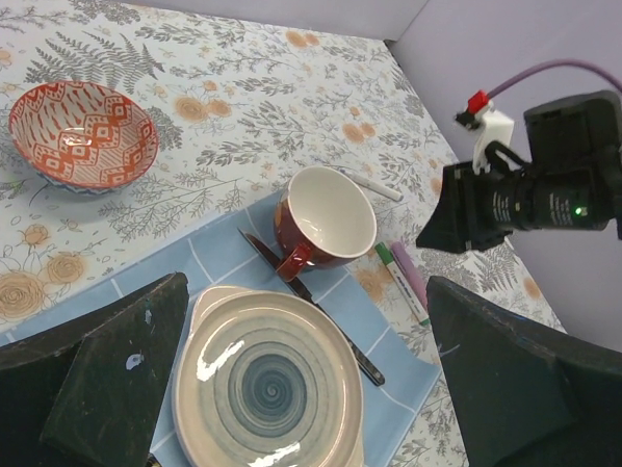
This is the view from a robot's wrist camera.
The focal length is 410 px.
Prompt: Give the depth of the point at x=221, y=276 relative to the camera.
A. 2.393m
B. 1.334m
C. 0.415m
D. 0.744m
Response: C

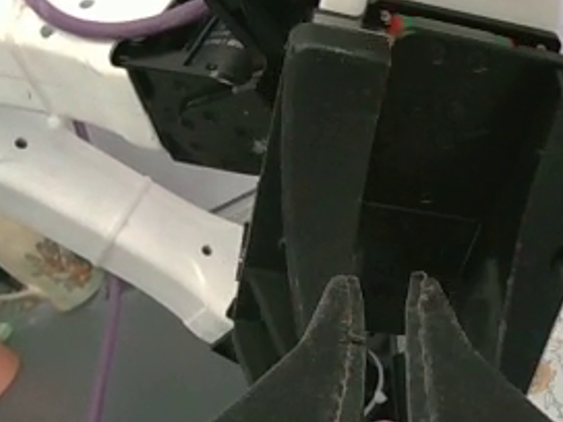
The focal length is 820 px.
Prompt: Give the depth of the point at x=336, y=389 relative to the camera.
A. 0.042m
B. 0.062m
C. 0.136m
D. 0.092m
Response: D

